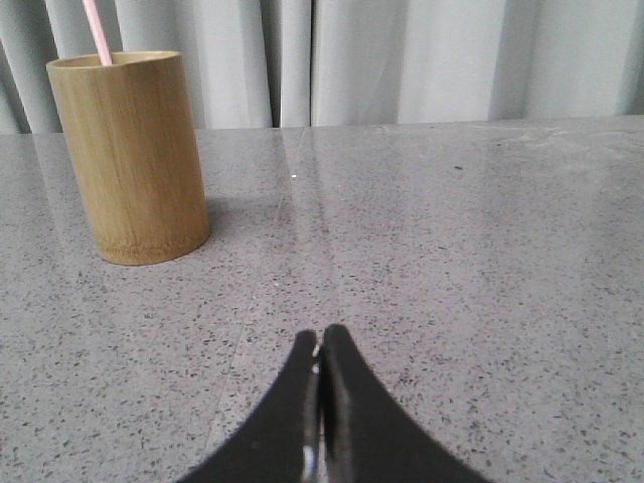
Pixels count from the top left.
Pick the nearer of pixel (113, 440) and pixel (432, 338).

Pixel (113, 440)

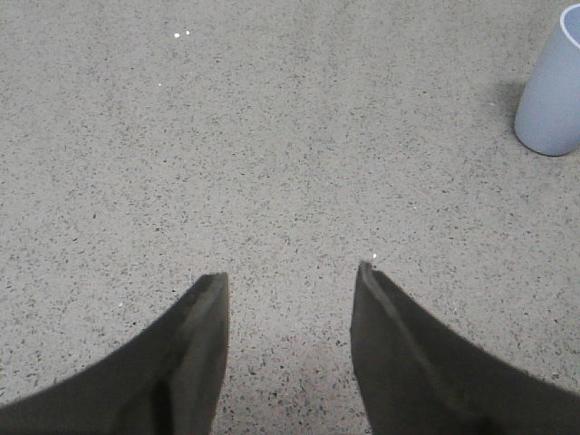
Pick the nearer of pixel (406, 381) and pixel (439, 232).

Pixel (406, 381)

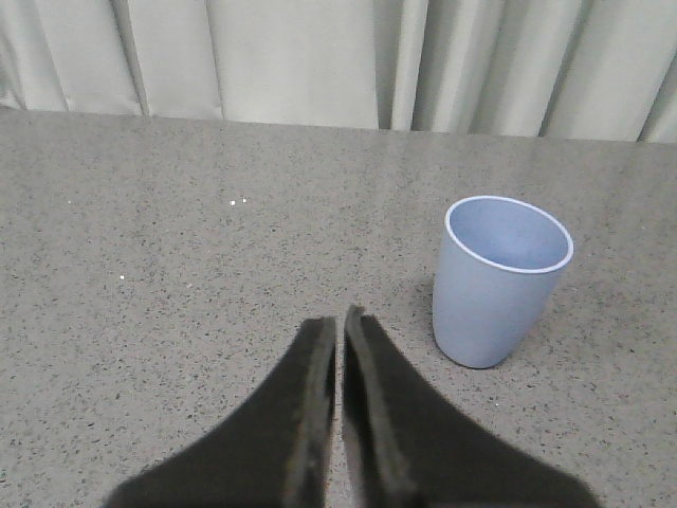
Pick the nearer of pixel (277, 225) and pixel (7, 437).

Pixel (7, 437)

